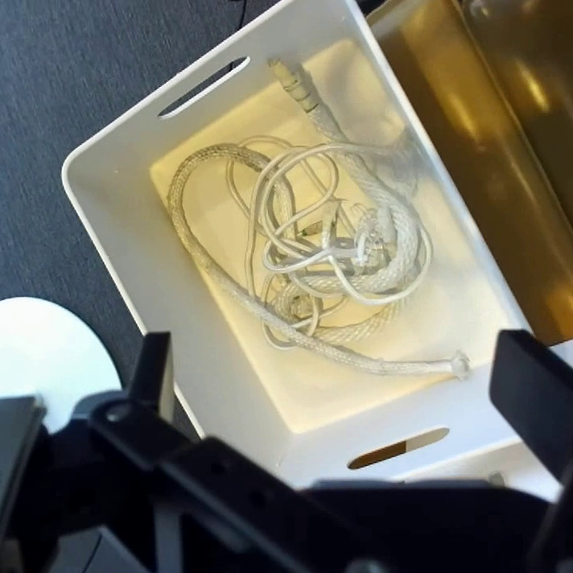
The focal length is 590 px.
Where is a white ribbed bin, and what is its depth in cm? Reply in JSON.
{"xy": [307, 413], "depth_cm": 67.1}
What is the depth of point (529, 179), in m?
0.548
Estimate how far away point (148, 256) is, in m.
0.608
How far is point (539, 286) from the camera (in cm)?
56.2
